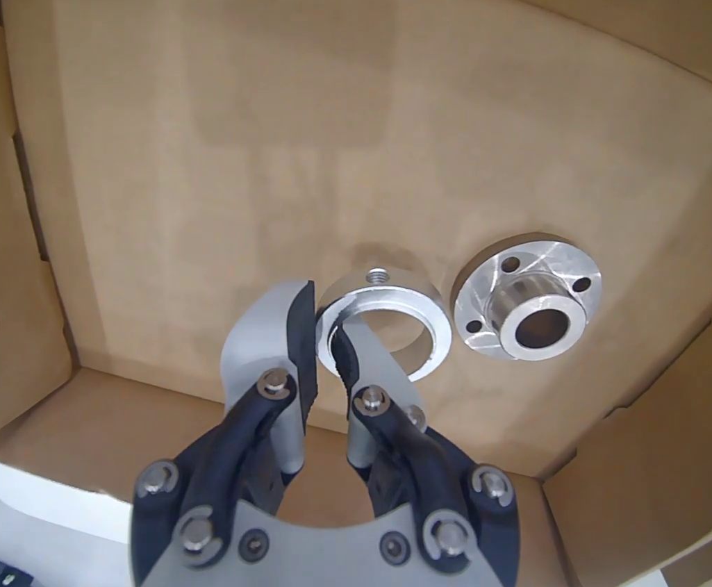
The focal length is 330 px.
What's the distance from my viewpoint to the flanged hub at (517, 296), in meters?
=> Estimated at 0.124 m.
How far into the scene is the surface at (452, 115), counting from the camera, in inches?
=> That's 4.5 in.
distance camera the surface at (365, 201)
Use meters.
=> The depth is 0.129 m.
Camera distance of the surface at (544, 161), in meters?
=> 0.121 m from the camera.
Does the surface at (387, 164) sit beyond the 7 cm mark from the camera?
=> yes
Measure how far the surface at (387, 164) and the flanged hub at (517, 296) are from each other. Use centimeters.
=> Somewhere around 6.6 cm.
